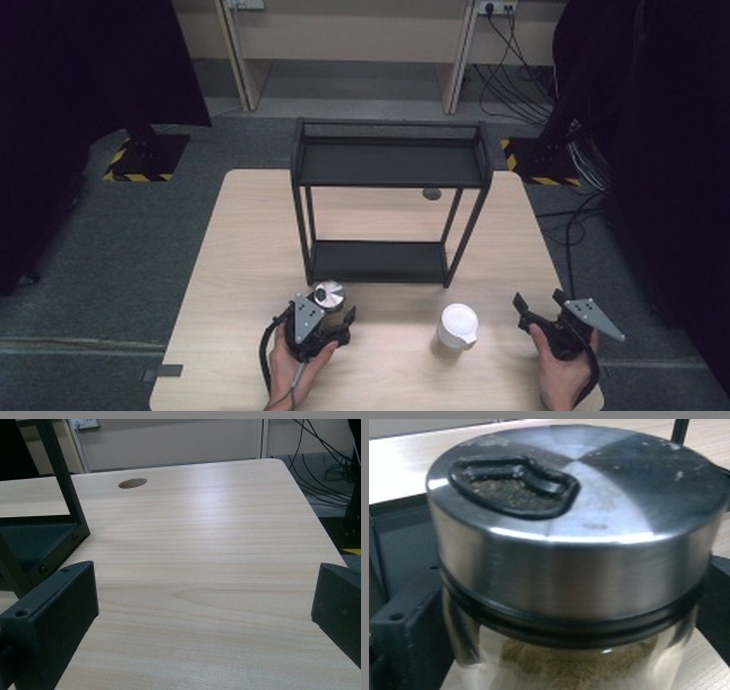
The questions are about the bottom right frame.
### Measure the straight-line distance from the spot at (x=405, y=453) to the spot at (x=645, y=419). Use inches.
It's about 11 in.

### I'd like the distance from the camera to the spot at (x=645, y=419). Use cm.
The camera is 40 cm from the spot at (x=645, y=419).

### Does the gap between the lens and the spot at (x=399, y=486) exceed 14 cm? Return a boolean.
true

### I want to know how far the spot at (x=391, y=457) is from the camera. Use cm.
The depth is 30 cm.

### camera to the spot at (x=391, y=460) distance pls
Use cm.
Looks like 29 cm.

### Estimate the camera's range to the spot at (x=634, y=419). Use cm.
It's roughly 40 cm from the lens.

